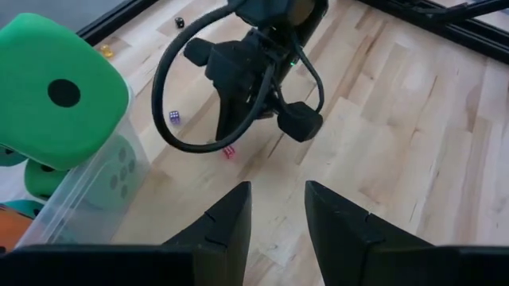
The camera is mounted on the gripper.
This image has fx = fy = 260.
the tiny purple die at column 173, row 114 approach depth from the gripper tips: 27.4 cm.
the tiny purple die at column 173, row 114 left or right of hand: Left.
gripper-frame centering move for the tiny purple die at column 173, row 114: Left by 13.3 cm, then down by 3.0 cm.
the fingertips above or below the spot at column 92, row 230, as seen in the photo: Above.
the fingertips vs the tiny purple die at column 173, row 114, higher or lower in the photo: Lower.
